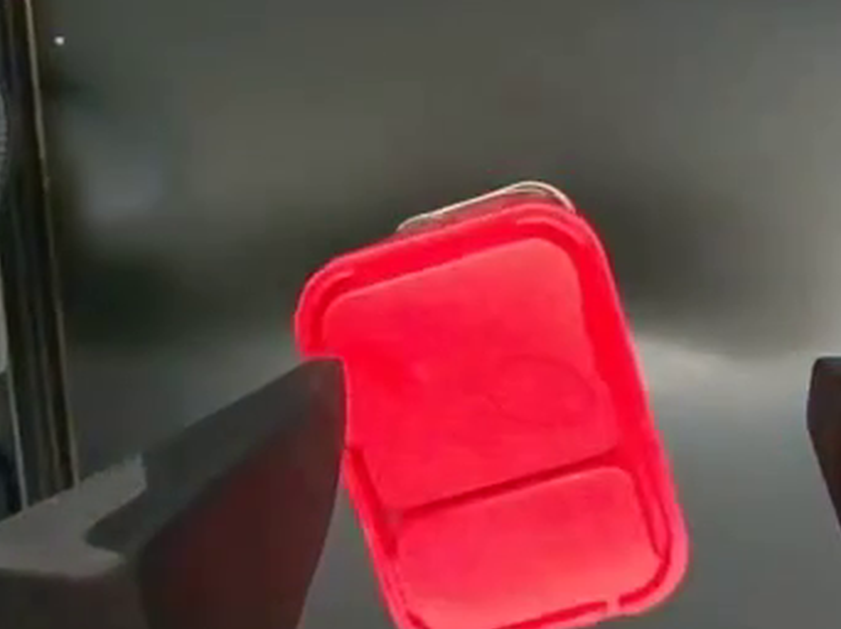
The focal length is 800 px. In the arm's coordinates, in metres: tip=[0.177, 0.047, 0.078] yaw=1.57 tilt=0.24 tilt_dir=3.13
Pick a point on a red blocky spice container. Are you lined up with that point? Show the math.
Red blocky spice container: at (497, 426)
Spot straight below the gripper: (576, 372)
Error right in the picture ≈ -0.012 m
Error up in the picture ≈ -0.009 m
Picture right, in the arm's axes = (cos(yaw), sin(yaw)) = (cos(1.57), sin(1.57)) = (0.001, 1.000)
Picture up, in the arm's axes = (-sin(yaw), cos(yaw)) = (-1.000, 0.001)
Move = error right * picture right + error up * picture up = -0.012 * (0.001, 1.000) + (-0.009) * (-1.000, 0.001) = (0.009, -0.012) m
New position = tip + move = (0.177, 0.047) + (0.009, -0.012) = (0.186, 0.035) m
Distance to move = sqrt(0.009^2 + (-0.012)^2) = 0.015 m
Lined up (within 0.02 m)? 0.015 < 0.02, so yes
